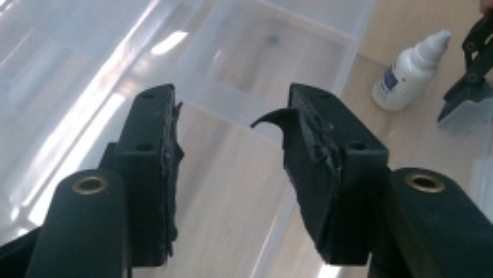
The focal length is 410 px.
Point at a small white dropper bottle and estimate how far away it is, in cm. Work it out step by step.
Location: (408, 73)
Opposite edges: (398, 57), (428, 81)
Size in pixels = sqrt((428 - 398)**2 + (81 - 57)**2) = 38 px
Actual size ~ 2.8 cm
Distance from the camera = focal length * actual size / size in pixels = 410 * 2.8 / 38 = 30.2 cm
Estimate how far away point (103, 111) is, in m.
0.337
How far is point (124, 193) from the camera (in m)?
0.074
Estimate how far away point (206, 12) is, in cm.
39.7
